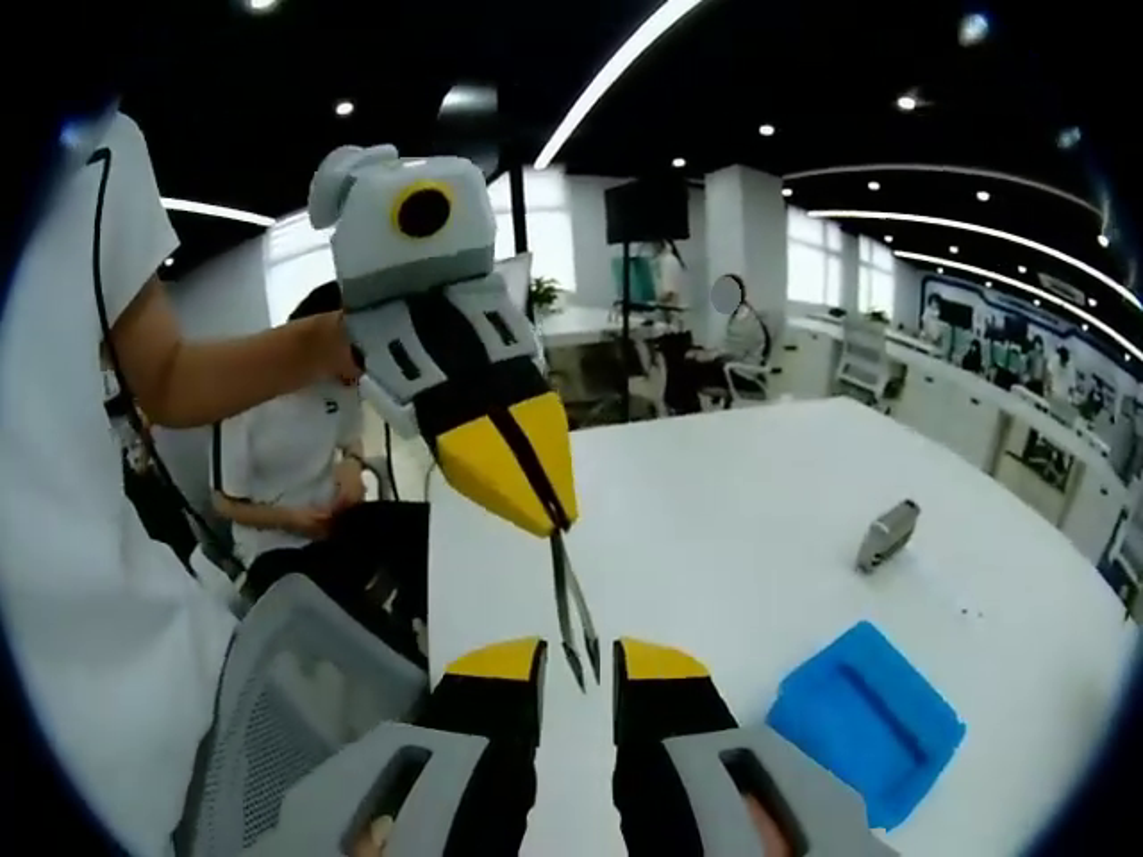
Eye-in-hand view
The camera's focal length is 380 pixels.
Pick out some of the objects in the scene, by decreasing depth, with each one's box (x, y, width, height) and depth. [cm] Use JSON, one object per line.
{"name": "green potted plant", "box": [529, 277, 32, 41], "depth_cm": 285.4}
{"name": "white office chair", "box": [627, 339, 41, 79], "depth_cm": 236.1}
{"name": "white office chair", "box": [834, 316, 57, 93], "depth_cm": 212.0}
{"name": "white office chair", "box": [723, 362, 50, 47], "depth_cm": 203.6}
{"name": "black monitor", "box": [605, 177, 84, 68], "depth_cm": 147.8}
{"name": "small gray metal object", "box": [857, 500, 63, 73], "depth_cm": 32.5}

